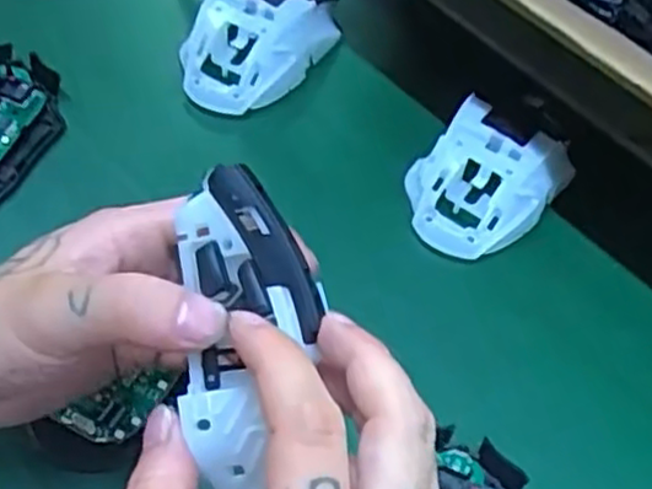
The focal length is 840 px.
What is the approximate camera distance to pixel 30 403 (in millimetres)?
295

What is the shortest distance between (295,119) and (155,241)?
0.185m

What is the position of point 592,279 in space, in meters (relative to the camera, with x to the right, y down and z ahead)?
(0.131, 0.017, 0.410)

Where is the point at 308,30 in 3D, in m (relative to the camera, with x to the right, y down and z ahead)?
(-0.009, -0.118, 0.473)

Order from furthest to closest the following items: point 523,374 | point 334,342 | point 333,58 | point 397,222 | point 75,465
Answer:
point 333,58 > point 397,222 > point 523,374 > point 75,465 > point 334,342

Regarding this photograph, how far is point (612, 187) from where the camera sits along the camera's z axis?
0.546m

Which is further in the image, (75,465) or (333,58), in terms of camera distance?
(333,58)

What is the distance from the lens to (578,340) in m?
0.390

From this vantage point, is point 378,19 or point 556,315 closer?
point 556,315

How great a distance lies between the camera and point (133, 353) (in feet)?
1.063

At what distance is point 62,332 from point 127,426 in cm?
10.2

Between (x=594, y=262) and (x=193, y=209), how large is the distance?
0.237 metres

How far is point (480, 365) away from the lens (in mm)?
381

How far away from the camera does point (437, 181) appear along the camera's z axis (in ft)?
1.367

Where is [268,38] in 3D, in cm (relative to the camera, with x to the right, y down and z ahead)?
(-3.1, -10.9, 45.3)

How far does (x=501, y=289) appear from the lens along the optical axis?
405mm

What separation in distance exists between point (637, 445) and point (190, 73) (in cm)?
29.5

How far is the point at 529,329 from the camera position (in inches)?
15.50

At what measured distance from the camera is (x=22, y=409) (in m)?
0.299

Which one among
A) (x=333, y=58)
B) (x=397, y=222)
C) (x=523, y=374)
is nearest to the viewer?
(x=523, y=374)

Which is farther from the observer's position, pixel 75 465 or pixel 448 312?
pixel 448 312

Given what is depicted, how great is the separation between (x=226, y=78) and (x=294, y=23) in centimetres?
4.7
